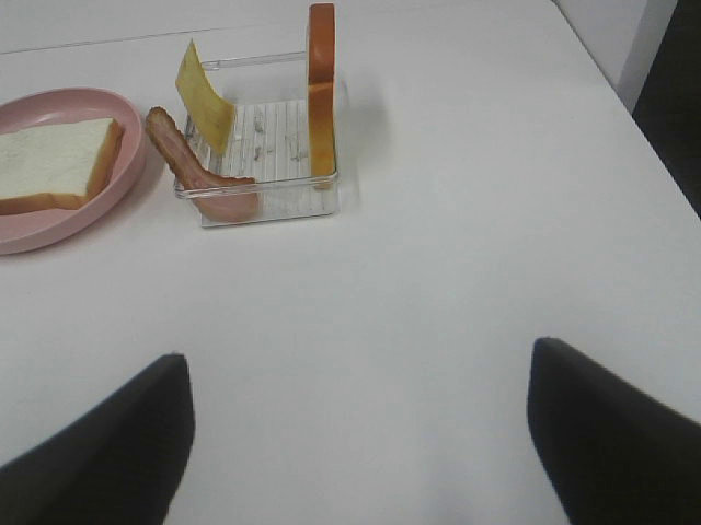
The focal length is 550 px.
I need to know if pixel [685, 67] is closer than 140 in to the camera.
Yes

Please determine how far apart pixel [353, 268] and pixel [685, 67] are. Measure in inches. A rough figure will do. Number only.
69

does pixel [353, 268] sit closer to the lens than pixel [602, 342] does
No

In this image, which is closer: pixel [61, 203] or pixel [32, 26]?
pixel [61, 203]

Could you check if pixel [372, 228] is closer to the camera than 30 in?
Yes

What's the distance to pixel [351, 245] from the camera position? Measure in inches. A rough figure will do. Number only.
18

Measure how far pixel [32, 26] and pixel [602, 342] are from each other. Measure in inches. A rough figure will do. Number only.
30

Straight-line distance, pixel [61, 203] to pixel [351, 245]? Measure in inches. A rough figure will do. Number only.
10

